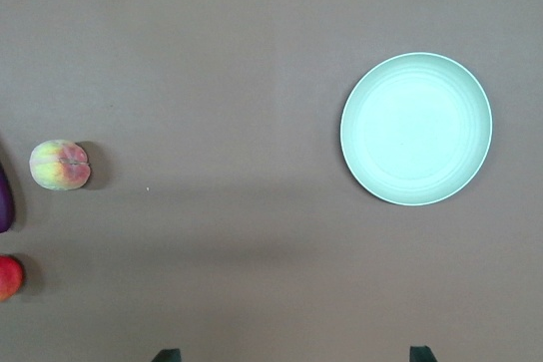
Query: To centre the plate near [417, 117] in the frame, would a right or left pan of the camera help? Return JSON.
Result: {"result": "right"}
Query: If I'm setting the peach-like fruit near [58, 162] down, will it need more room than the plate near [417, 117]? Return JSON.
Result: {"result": "no"}
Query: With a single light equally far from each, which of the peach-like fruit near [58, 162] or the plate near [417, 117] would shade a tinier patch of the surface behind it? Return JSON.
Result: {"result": "the peach-like fruit"}
